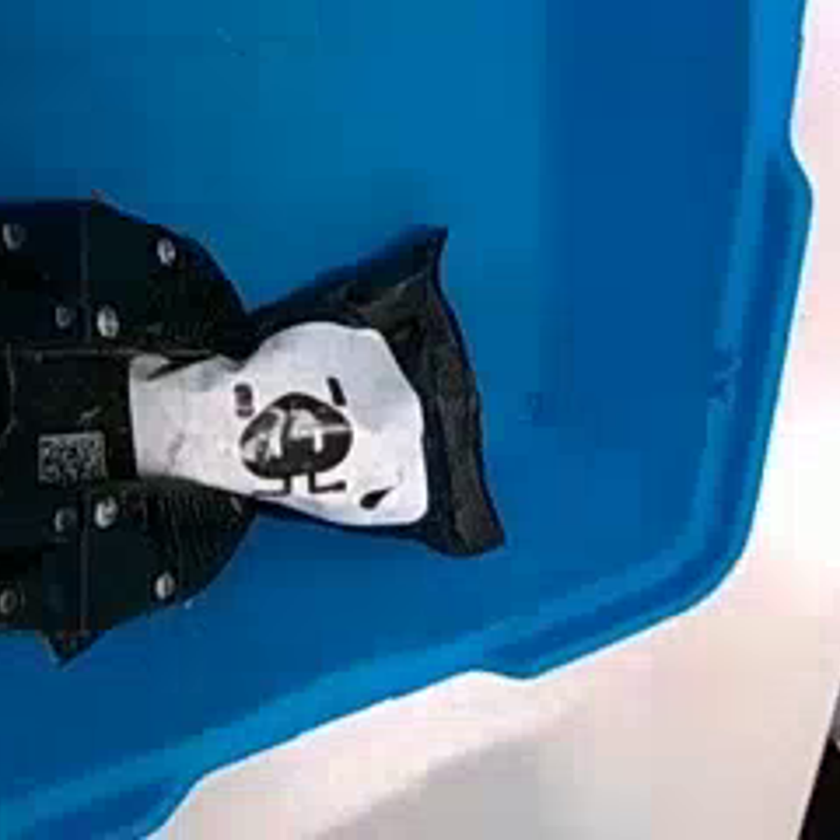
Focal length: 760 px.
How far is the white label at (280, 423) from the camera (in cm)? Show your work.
Actual size ≈ 4.0 cm
Edges: (280, 330), (280, 505)
Size in the image = 505 − 330 = 175 px
Distance from the camera = focal length × actual size ÷ size in the image = 760 × 4.0 ÷ 175 = 17.4 cm
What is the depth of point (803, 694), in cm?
44.7
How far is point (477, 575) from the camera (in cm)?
21.0
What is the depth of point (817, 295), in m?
0.301
